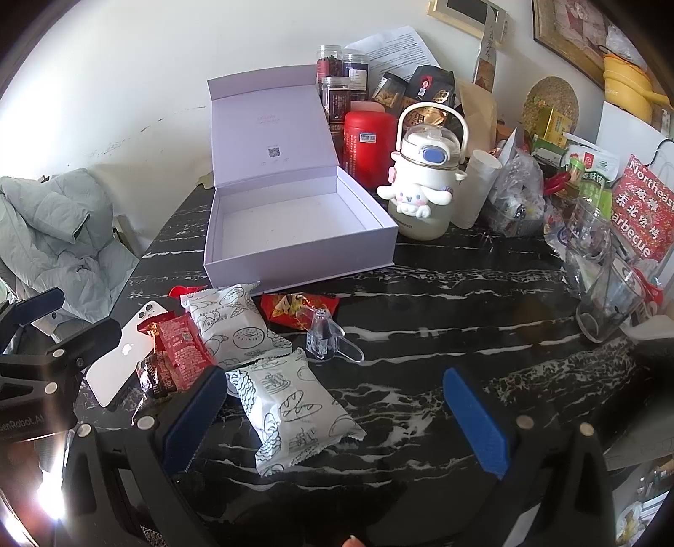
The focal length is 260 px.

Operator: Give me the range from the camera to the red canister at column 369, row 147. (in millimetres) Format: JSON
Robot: {"value_mm": 419}
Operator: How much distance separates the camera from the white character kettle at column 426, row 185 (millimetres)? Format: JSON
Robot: {"value_mm": 289}
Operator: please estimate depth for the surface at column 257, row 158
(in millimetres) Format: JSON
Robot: {"value_mm": 398}
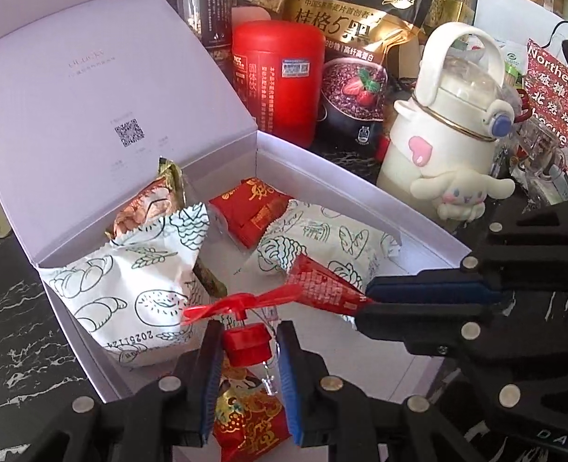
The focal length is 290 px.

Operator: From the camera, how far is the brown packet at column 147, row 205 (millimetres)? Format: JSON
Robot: {"value_mm": 170}
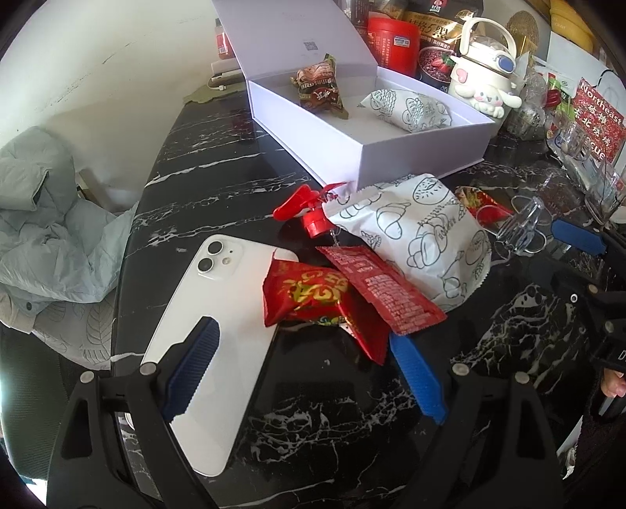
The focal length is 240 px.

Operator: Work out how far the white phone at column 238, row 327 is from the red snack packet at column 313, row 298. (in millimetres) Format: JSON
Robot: {"value_mm": 49}
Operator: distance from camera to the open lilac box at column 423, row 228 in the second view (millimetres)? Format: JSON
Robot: {"value_mm": 199}
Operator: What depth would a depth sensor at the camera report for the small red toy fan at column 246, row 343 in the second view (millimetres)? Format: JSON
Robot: {"value_mm": 103}
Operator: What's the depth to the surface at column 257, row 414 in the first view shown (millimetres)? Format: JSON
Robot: {"value_mm": 156}
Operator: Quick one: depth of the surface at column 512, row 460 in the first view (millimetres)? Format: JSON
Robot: {"value_mm": 48}
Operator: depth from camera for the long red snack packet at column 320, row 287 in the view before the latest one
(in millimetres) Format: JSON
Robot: {"value_mm": 117}
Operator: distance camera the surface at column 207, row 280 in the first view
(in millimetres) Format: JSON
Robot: {"value_mm": 313}
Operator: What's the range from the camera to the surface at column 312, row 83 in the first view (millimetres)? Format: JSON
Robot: {"value_mm": 421}
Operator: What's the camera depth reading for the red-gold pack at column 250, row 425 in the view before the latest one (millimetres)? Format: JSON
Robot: {"value_mm": 119}
